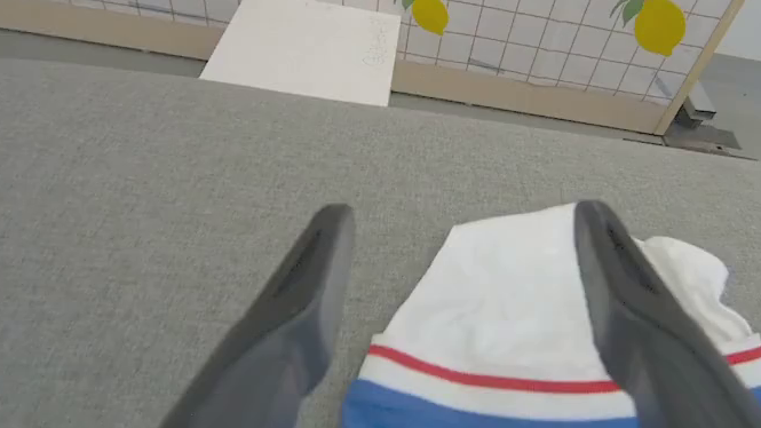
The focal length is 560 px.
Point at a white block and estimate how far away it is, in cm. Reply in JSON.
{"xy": [308, 48], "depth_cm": 73.2}
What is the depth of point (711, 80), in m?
1.133
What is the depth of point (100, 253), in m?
0.233
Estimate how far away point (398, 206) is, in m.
0.282
